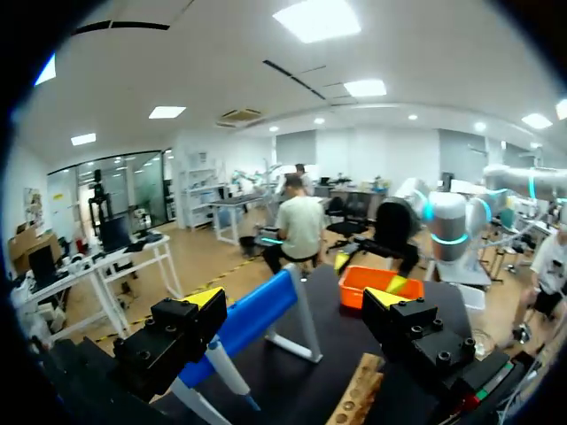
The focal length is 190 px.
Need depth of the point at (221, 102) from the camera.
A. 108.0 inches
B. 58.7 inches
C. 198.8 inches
A

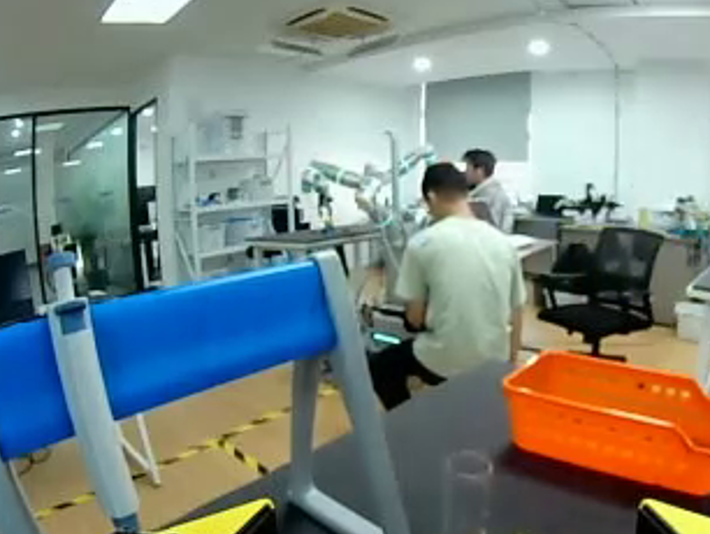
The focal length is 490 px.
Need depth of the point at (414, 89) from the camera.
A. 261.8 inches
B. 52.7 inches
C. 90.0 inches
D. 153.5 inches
A

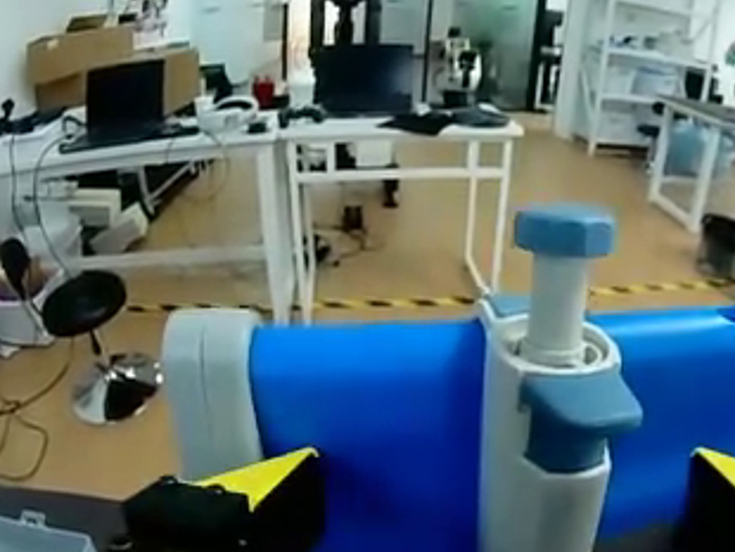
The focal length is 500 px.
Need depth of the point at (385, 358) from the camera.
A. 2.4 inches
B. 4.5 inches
B

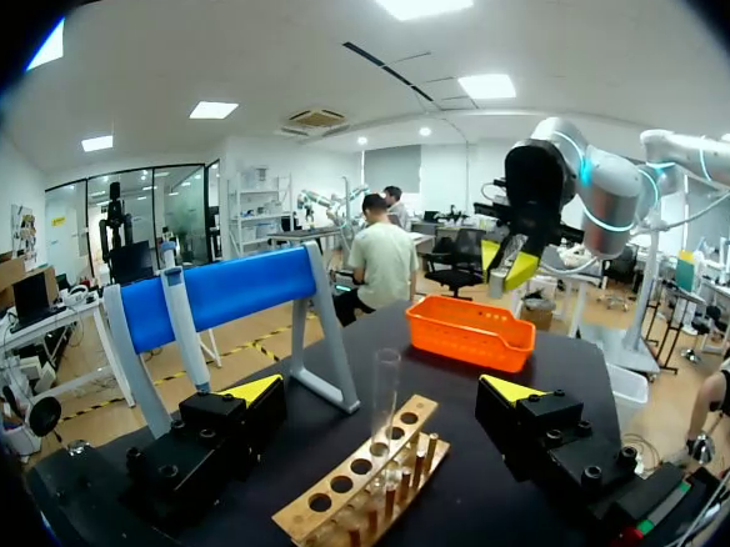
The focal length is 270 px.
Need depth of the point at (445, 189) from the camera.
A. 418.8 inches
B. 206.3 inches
B

